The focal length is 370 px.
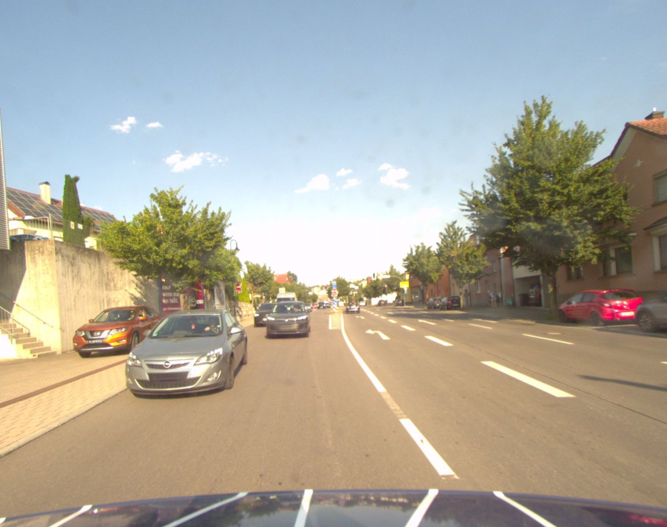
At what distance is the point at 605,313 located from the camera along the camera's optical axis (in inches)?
592

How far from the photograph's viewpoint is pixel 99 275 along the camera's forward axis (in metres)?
16.4

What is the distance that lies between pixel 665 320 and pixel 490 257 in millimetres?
26704

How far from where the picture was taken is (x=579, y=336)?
44.4 feet

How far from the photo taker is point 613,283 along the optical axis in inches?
767

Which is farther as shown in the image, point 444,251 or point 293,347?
point 444,251

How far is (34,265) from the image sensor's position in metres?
13.5

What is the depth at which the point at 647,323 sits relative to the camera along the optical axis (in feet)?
42.2

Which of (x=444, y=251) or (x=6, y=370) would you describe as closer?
(x=6, y=370)

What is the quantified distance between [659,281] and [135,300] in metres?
24.3

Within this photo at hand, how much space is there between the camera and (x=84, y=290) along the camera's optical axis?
49.8ft

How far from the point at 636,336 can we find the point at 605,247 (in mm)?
8881

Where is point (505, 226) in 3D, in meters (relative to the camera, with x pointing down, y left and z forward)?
(-1.80, -8.96, 20.47)

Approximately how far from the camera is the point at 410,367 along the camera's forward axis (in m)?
8.66

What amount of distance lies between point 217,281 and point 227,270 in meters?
1.16

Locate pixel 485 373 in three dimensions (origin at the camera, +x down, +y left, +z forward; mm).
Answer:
(2364, -3195, 7867)

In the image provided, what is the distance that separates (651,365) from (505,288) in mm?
28311

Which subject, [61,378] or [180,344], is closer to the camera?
[180,344]

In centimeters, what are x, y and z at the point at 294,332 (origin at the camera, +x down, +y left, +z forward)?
(292, 169, 1516)

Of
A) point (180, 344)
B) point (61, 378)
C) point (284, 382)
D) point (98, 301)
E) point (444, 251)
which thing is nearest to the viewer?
point (180, 344)

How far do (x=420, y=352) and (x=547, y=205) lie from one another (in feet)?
35.2

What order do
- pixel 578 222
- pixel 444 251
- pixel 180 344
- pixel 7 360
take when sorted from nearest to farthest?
pixel 180 344 → pixel 7 360 → pixel 578 222 → pixel 444 251

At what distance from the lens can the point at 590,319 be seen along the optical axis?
627 inches
